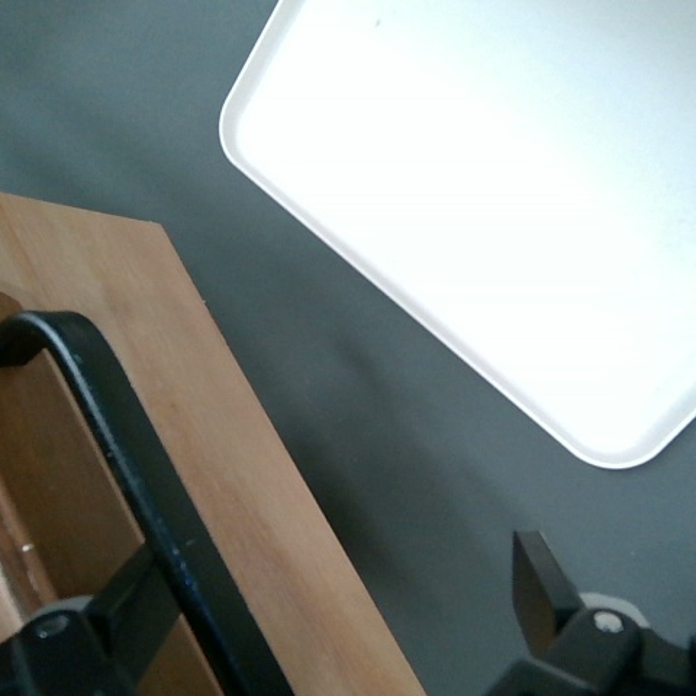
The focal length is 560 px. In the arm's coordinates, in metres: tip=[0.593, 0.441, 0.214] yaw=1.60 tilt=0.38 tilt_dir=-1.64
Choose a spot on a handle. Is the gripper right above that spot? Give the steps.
Handle: pixel (110, 435)
Going straight down, the gripper lands at: (497, 395)
Gap right in the picture ≈ -0.040 m
Gap up in the picture ≈ 0.036 m (as if seen from straight overhead; perspective puts the point's pixel below the landing spot)
Picture right, in the arm's axes = (cos(yaw), sin(yaw)) = (cos(1.60), sin(1.60)) = (-0.029, 1.000)
Picture up, in the arm's axes = (-sin(yaw), cos(yaw)) = (-1.000, -0.029)
Move = gap right × picture right + gap up × picture up = -0.040 × (-0.029, 1.000) + 0.036 × (-1.000, -0.029) = (-0.035, -0.041) m
Target = tip + move = (0.593, 0.441) + (-0.035, -0.041) = (0.558, 0.400) m
Distance to move = √((-0.035)² + (-0.041)²) = 0.054 m
Lined up (within 0.02 m)? 0.054 ≥ 0.02, so no
